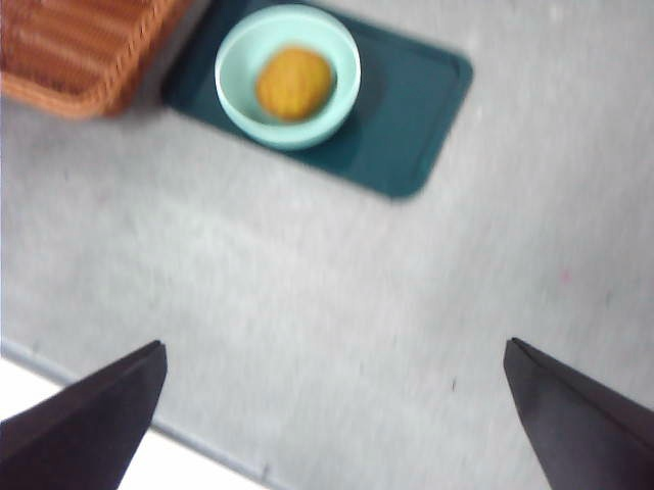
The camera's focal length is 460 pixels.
| the orange-brown fruit at 294,84 est. width | 5.8 centimeters |
| camera range to the mint-teal bowl at 237,61 | 39.7 centimeters |
| depth of the brown wicker basket at 72,52 | 44.6 centimeters |
